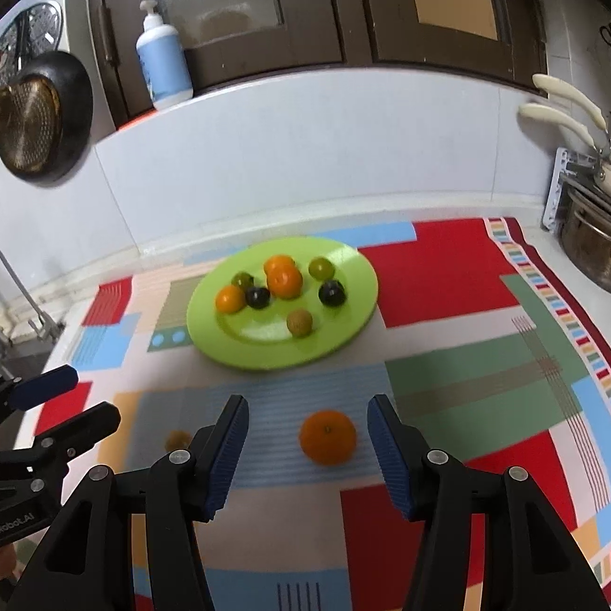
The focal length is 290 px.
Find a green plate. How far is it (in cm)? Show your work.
Position in the image: (250, 338)
Edge pixels: (187, 326), (377, 279)
Size in pixels = √((377 − 187)² + (326 − 279)²) = 196 px
Physical size ≈ 21.4 cm
Depth = focal length × physical size / size in pixels = 290 × 21.4 / 196 = 31.7 cm
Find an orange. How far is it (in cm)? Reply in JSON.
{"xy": [328, 431], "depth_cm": 18.4}
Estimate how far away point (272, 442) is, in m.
0.217
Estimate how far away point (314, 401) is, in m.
0.238
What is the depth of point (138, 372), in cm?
28.9
